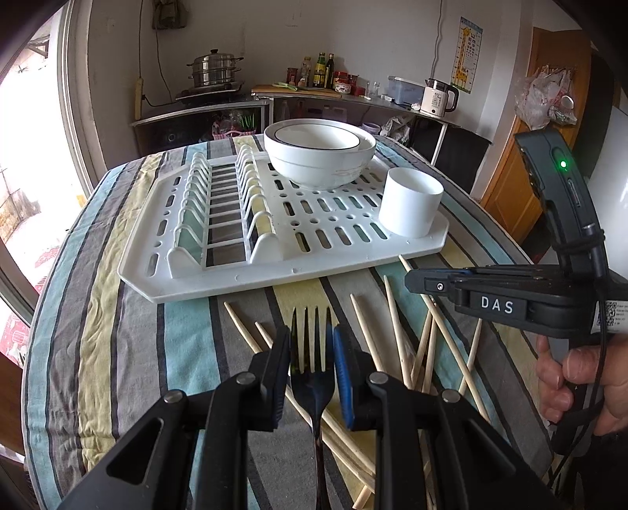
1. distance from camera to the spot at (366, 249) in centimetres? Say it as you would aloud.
twenty-four centimetres
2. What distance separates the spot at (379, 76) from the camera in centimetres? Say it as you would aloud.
one hundred eighteen centimetres
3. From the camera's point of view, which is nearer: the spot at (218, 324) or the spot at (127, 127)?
the spot at (218, 324)
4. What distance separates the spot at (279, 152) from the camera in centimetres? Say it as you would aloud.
twenty-six centimetres
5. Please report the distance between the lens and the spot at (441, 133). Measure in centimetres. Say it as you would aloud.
one hundred eleven centimetres
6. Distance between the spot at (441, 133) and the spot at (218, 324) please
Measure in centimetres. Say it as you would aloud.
one hundred fifty-two centimetres
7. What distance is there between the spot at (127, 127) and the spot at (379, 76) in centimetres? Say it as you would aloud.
one hundred fifty-four centimetres
